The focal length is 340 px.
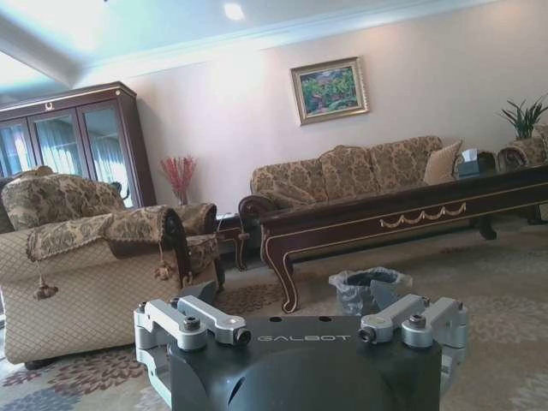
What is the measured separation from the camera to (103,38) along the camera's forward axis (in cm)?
337.3

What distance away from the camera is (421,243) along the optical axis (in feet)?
8.948

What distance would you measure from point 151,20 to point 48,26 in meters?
0.899

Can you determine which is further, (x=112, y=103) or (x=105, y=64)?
(x=105, y=64)

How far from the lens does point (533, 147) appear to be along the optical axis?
2553 mm

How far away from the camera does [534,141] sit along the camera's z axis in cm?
255.1

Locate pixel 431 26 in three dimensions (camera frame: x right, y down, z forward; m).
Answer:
(1.754, -2.071, 3.763)

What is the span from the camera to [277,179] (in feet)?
11.549

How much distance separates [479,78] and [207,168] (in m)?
3.230

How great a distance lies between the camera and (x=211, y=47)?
3.804m

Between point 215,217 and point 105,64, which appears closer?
point 215,217

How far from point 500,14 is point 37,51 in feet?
16.198

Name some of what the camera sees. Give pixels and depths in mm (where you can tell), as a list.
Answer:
- bench (403,218): 1733 mm
- bin (371,288)

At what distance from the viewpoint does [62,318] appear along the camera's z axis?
1.579 metres

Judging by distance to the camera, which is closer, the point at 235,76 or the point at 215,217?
the point at 215,217

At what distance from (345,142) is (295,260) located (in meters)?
1.684

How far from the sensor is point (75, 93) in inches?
132.81

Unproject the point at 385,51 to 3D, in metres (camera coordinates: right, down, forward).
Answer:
(1.245, -1.794, 3.781)
